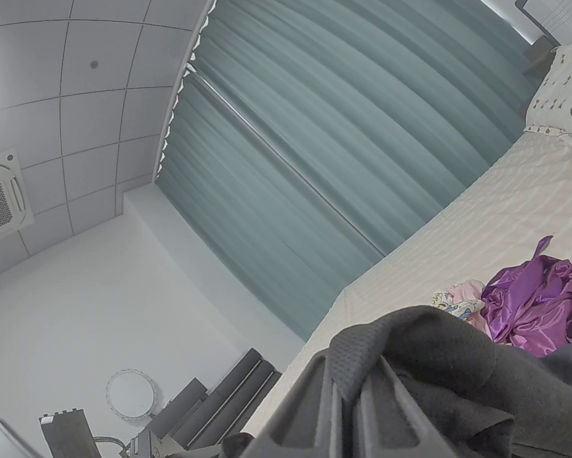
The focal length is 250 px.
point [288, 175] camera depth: 2066 millimetres
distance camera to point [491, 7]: 804 millimetres
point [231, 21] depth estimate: 1785 millimetres
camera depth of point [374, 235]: 1846 millimetres
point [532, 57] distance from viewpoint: 769 millimetres
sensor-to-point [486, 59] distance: 977 millimetres
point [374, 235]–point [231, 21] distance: 2135 millimetres
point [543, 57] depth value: 648 millimetres
